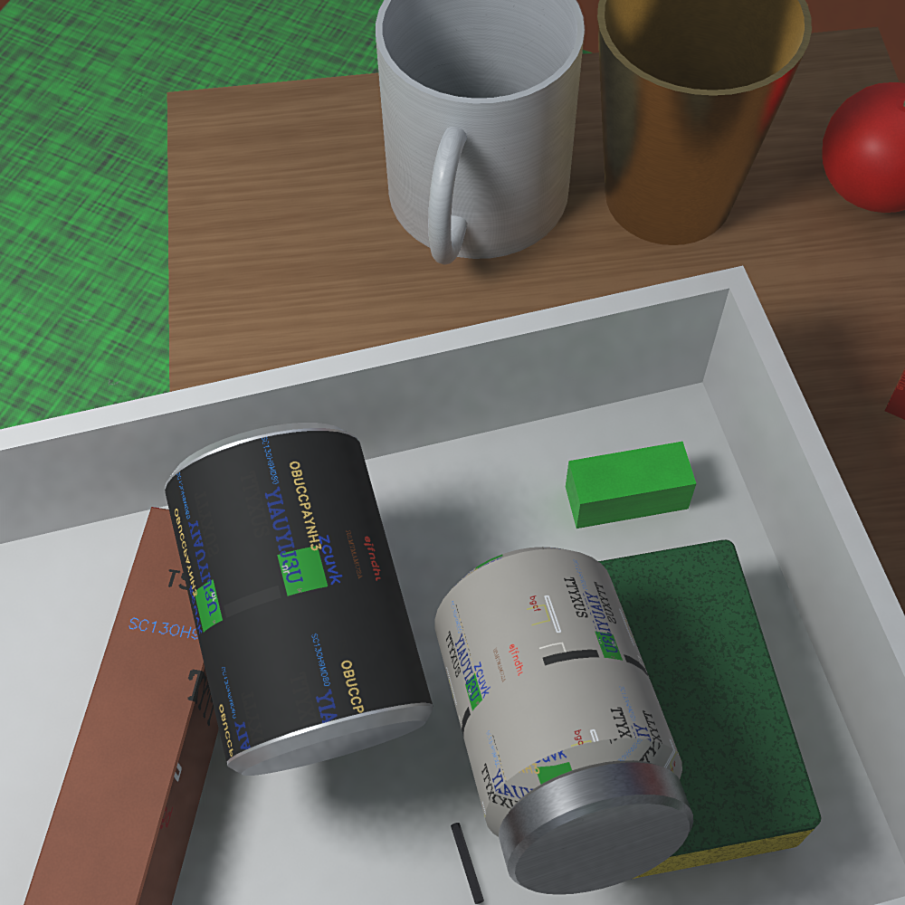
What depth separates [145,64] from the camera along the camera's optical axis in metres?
0.71

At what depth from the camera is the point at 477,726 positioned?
0.42 m

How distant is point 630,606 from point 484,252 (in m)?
0.21

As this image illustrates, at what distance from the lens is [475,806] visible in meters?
0.51

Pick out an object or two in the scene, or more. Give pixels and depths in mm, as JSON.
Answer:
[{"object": "can", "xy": [295, 597], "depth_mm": 433}, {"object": "cup", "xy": [683, 131], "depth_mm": 559}]

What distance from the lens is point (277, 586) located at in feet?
1.43

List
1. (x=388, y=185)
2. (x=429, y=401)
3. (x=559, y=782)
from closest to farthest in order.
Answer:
1. (x=559, y=782)
2. (x=429, y=401)
3. (x=388, y=185)

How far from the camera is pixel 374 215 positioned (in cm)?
65.3

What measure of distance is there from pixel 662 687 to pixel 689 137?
0.777ft

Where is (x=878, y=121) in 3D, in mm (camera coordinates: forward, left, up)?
(607, -198, 154)

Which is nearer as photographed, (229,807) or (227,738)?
(227,738)

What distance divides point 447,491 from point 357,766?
127 mm

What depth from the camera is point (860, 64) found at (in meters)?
0.70

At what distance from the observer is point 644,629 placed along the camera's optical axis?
0.50 m

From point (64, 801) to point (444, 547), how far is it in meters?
0.19

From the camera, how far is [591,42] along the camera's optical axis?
1576 millimetres

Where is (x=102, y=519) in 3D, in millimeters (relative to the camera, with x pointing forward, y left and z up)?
(567, 152, -29)

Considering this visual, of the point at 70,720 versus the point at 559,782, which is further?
the point at 70,720
